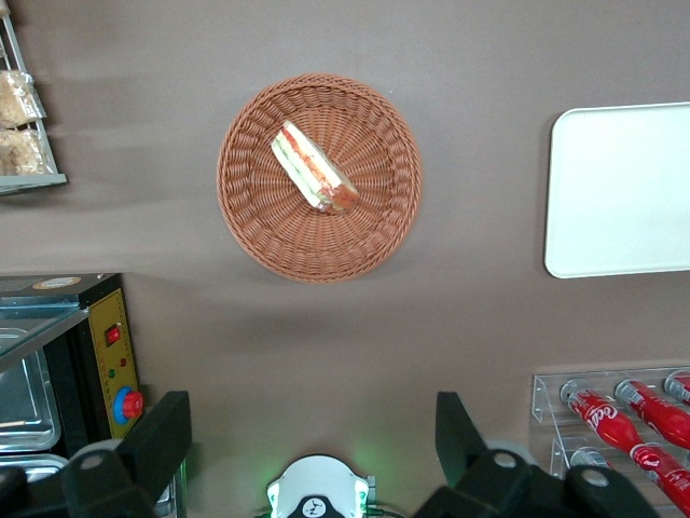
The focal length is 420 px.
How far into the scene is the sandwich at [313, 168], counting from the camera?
About 540 mm.

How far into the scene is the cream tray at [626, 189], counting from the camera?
About 660 mm.

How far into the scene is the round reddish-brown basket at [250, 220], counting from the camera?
About 640 mm.

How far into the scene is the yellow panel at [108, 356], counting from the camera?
About 619 mm.

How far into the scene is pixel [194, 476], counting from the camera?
About 776 mm.

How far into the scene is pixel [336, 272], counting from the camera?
About 638 mm.

